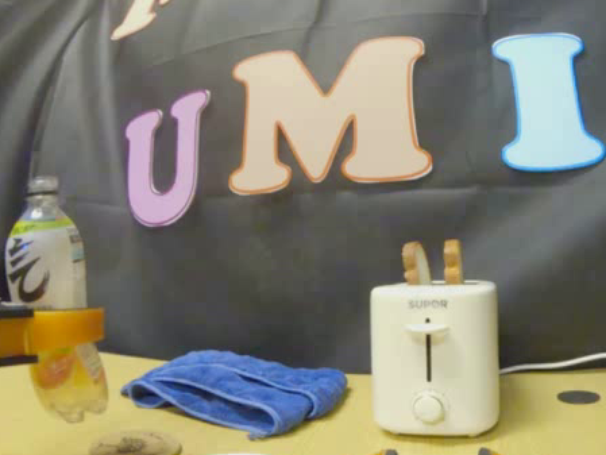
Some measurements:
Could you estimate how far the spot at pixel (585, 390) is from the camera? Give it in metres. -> 0.473 m
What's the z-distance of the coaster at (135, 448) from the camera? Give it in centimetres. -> 38.4 cm
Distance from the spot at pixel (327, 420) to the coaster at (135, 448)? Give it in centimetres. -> 24.2 cm
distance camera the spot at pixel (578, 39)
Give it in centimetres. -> 64.8 cm
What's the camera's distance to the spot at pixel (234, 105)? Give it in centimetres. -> 92.8 cm
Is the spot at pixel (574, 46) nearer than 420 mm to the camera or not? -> nope
